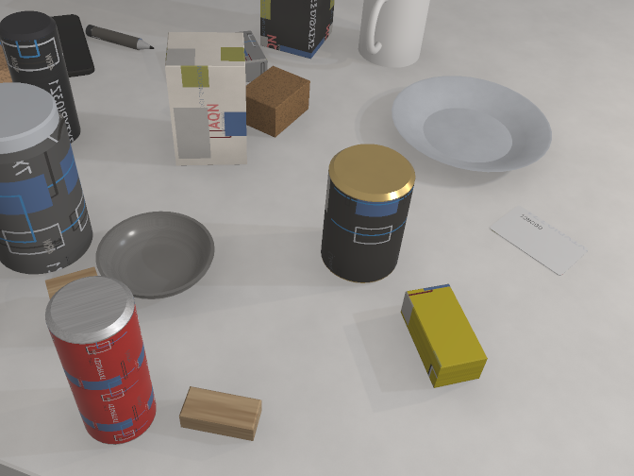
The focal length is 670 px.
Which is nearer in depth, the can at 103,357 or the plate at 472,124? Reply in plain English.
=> The can, by the look of it.
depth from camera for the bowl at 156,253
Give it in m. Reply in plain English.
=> Approximately 0.625 m.
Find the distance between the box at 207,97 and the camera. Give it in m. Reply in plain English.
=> The camera is 0.663 m from the box at 207,97.
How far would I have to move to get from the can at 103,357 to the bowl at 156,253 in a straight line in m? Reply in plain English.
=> Around 0.217 m.
